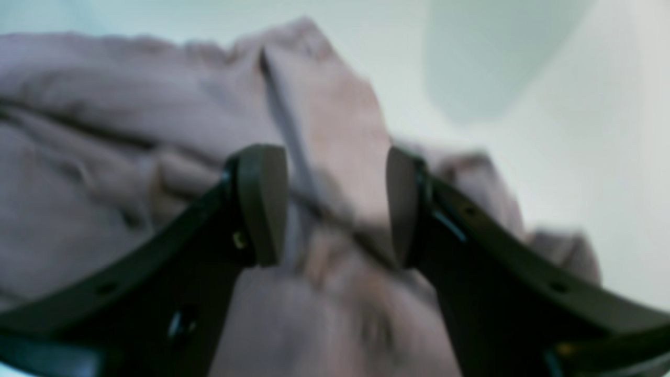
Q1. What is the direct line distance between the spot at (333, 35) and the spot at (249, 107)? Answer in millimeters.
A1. 92 millimeters

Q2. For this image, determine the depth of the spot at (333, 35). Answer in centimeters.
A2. 20.0 centimeters

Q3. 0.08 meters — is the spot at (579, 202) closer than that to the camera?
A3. nope

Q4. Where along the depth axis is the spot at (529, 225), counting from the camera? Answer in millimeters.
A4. 179 millimeters

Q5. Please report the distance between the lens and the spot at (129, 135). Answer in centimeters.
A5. 14.1 centimeters

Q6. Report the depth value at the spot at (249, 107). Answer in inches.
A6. 5.9 inches

